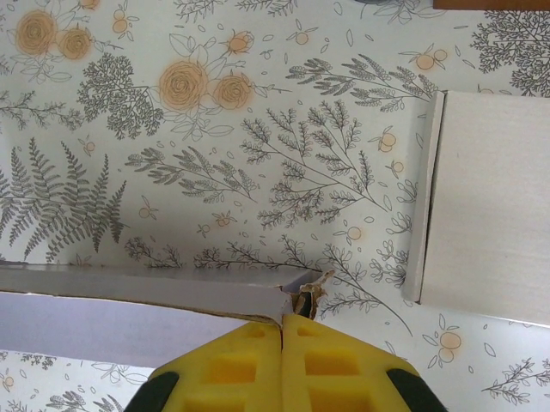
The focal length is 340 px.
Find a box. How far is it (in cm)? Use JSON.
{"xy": [128, 313], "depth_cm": 9.5}
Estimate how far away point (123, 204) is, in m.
0.264
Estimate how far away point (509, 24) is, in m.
0.226
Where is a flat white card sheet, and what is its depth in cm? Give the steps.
Position in the image: (489, 206)
Edge pixels: (475, 313), (493, 95)
Apparent size = sqrt((493 - 475)**2 + (313 - 95)**2) = 219 px
Real size ~ 12.7 cm
Distance from the camera = focal length * real size / apparent size = 340 * 12.7 / 219 = 19.7 cm
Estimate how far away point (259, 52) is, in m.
0.253
